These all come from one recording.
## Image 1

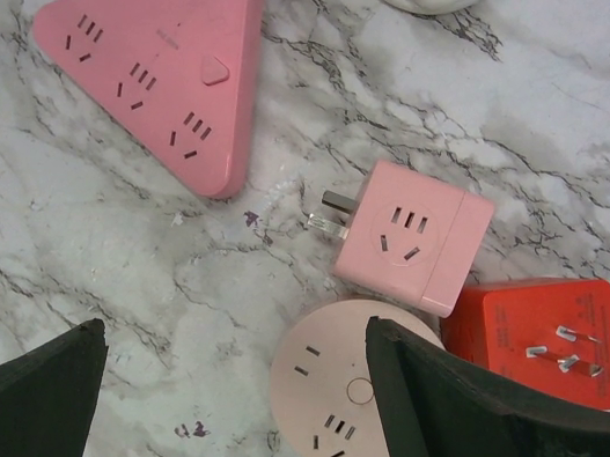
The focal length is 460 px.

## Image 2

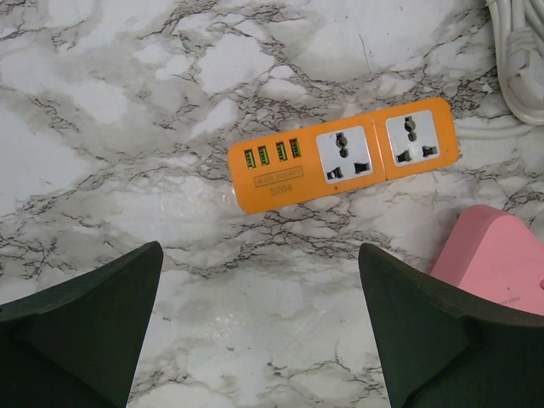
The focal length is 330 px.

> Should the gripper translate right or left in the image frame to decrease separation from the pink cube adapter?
right
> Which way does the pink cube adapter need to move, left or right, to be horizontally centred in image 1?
left
